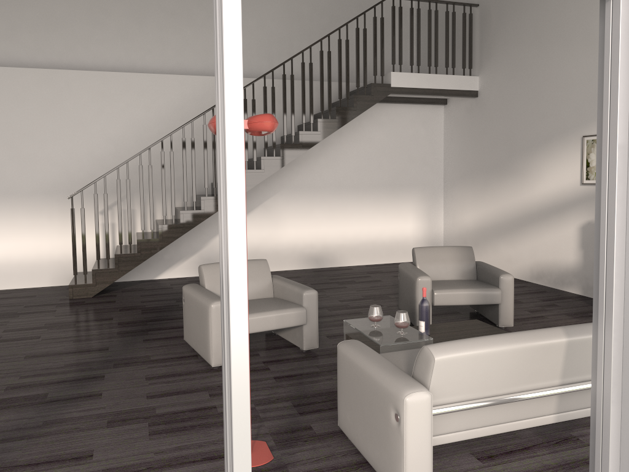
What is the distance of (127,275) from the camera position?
793 cm

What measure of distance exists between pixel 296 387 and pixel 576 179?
15.3ft

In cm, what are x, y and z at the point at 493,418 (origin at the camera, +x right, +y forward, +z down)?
(87, 265, 99)

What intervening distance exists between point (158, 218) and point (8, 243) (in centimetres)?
199

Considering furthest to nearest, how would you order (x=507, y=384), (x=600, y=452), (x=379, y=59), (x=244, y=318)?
(x=379, y=59)
(x=507, y=384)
(x=600, y=452)
(x=244, y=318)

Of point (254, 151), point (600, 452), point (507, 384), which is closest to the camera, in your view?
point (600, 452)

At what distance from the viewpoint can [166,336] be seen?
201 inches

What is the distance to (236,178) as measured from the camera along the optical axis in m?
1.58

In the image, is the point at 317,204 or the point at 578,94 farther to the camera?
the point at 317,204

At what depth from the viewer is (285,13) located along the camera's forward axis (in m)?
9.45

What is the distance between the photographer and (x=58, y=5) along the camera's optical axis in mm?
8329

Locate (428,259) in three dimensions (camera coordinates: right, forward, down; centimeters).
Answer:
(120, 574, 47)

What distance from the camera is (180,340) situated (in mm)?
4975

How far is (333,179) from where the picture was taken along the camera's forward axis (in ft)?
29.0

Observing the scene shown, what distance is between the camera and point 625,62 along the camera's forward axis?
6.92 feet

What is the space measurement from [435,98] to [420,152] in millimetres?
928

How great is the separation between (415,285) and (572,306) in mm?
2149

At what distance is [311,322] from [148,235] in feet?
12.2

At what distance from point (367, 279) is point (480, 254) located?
202 centimetres

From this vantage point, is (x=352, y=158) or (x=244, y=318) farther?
(x=352, y=158)

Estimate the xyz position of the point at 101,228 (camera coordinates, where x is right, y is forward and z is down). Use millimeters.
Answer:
(-3051, 7780, 200)

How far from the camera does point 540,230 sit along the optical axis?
7.25 meters

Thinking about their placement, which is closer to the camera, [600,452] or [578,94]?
[600,452]
